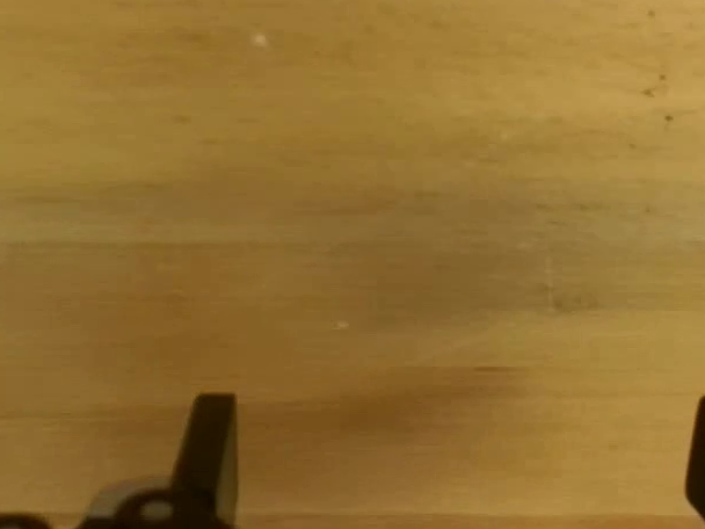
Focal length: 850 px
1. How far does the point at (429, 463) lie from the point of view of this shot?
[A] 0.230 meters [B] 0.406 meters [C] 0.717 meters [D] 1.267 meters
[A] 0.230 meters
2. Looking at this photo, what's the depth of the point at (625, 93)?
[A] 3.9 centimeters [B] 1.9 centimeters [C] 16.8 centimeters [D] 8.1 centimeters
[C] 16.8 centimeters
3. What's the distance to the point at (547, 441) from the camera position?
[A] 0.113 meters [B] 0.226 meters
[B] 0.226 meters
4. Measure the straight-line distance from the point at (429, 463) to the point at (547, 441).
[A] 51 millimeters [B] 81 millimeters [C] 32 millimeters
[C] 32 millimeters
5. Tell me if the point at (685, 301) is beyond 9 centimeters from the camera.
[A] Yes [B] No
[A] Yes
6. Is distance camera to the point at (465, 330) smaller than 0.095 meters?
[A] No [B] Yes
[A] No
